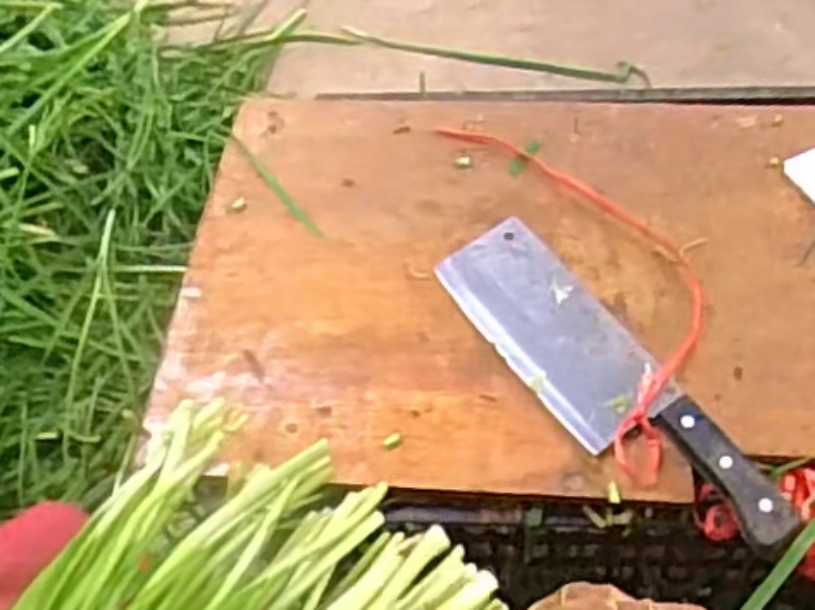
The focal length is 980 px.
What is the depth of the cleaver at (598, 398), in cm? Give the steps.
Edge pixels: (472, 239), (772, 554)
Real span ≈ 26.5 cm
Span in the image = √((772 − 472)² + (554 − 239)²) = 435 px
Depth = focal length × real span / span in the image = 980 × 26.5 / 435 = 59.7 cm
